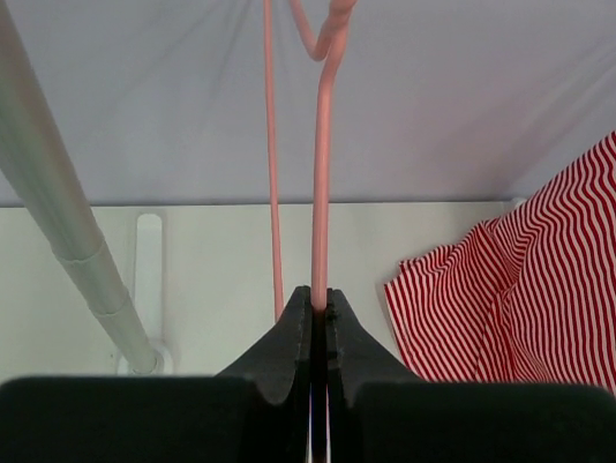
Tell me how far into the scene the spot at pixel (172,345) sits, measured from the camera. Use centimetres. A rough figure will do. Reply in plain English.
Seen from the camera, the spot at pixel (172,345) lies at a depth of 51 centimetres.
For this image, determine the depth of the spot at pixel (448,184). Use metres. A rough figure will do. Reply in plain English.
From the viewpoint of this photo, the spot at pixel (448,184) is 0.63 metres away.
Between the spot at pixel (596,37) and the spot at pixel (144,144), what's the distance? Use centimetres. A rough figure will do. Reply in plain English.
The distance separating the spot at pixel (596,37) and the spot at pixel (144,144) is roughly 45 centimetres.
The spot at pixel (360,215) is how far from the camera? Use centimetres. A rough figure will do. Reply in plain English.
The camera is separated from the spot at pixel (360,215) by 63 centimetres.
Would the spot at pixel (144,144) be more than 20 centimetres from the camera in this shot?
Yes.
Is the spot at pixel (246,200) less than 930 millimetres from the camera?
Yes.
